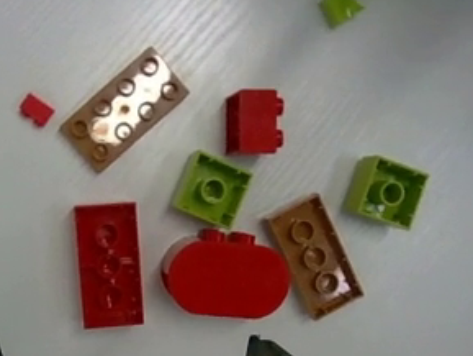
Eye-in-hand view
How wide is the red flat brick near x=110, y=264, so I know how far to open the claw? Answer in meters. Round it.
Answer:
0.03 m.
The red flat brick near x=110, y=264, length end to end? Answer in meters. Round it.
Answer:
0.06 m.
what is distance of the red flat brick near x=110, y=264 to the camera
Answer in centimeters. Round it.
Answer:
33 cm.
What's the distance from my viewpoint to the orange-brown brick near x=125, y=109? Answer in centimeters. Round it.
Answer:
33 cm.
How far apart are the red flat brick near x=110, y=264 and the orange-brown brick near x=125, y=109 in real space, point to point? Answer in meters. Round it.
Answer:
0.08 m.
